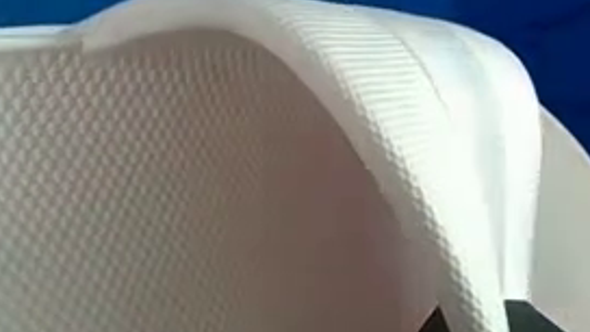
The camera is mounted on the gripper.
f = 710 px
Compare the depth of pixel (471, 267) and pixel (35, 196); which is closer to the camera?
pixel (471, 267)
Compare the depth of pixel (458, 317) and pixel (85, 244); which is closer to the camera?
pixel (458, 317)
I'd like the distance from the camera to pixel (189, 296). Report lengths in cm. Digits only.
13.7
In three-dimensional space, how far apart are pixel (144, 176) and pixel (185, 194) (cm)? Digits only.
0.8
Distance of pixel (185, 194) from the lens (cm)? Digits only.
13.4
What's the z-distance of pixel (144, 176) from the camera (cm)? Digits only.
13.3
